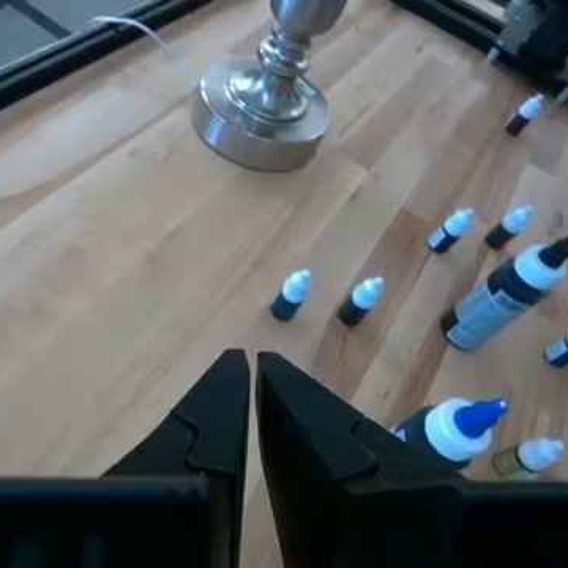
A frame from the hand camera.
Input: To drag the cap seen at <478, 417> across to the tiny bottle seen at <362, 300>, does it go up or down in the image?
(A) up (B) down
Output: (A) up
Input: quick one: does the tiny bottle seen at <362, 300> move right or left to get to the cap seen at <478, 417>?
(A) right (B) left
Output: (A) right
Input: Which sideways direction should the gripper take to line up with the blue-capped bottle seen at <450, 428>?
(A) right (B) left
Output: (A) right
